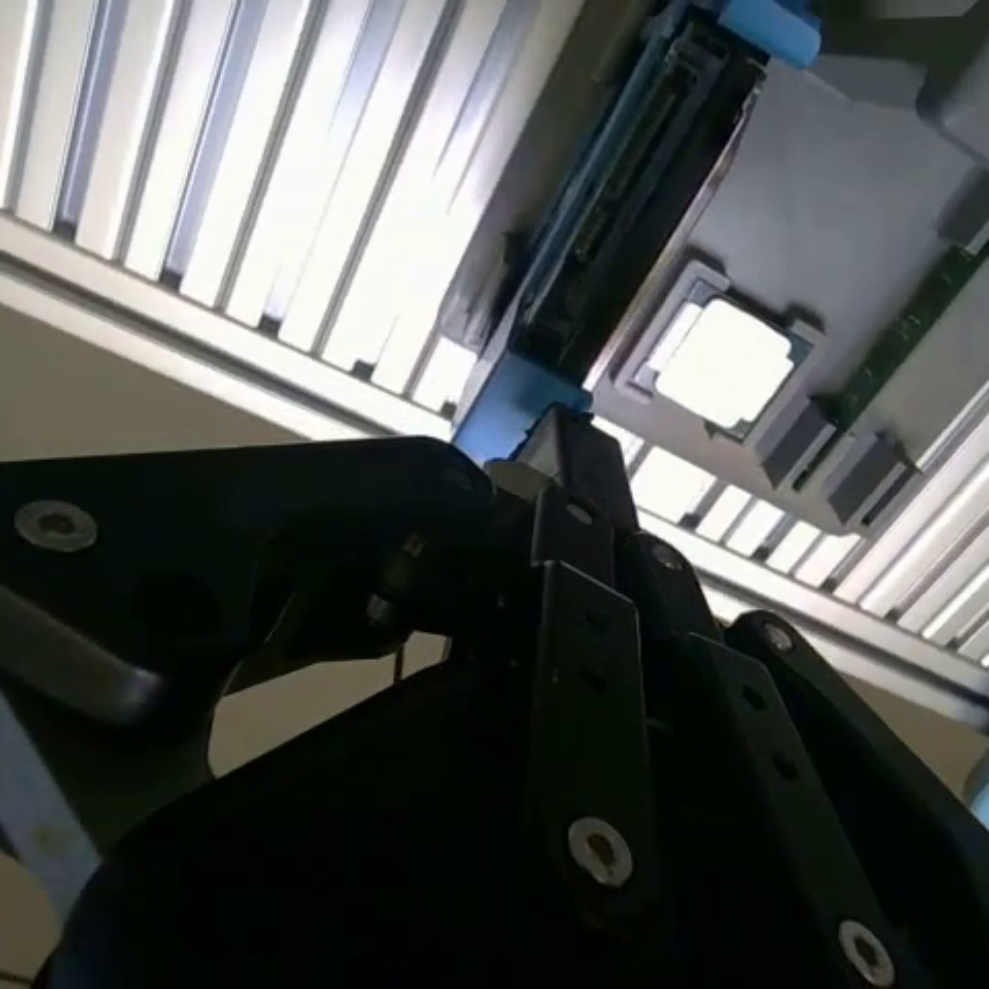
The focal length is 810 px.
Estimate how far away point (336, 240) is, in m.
0.306
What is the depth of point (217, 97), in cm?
28.1
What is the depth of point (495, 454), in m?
0.165
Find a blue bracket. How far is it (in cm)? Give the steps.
Location: (781, 29)
Edges: (736, 33), (819, 33)
Span in pixels = 819 - 736 = 83 px
True span ≈ 1.3 cm
Depth = focal length · true span / span in pixels = 810 · 1.3 / 83 = 12.7 cm
